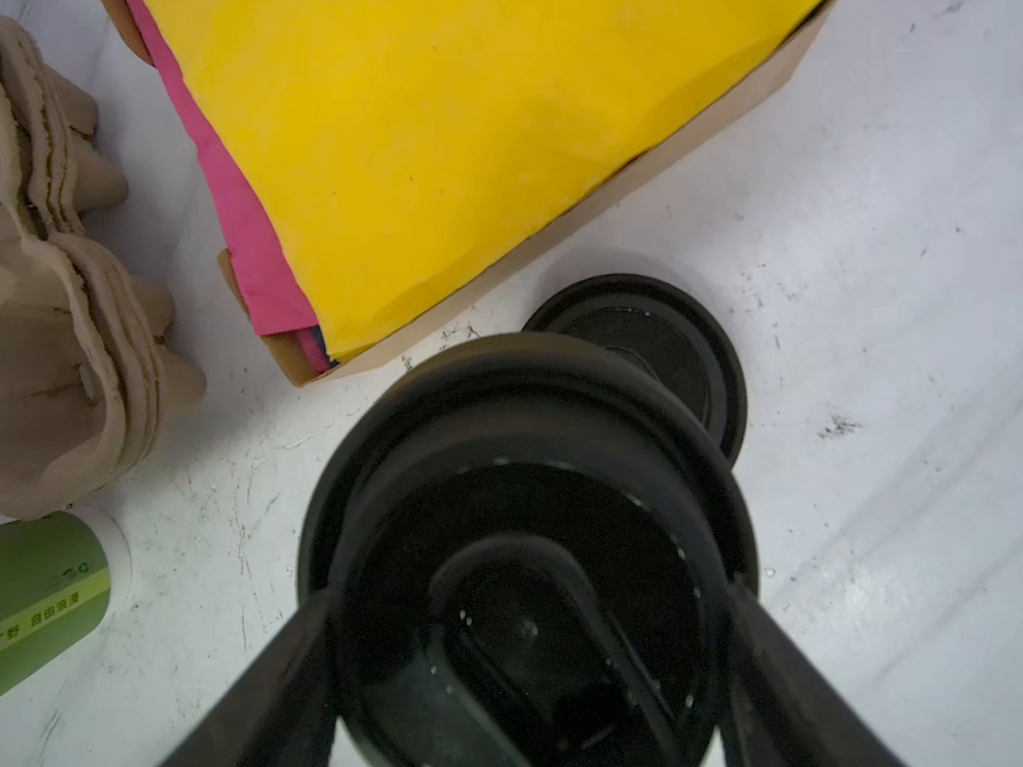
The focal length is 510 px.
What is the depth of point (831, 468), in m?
0.19
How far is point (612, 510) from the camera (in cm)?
8.2
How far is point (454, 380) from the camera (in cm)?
9.3
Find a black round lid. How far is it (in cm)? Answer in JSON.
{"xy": [629, 313], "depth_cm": 18.9}
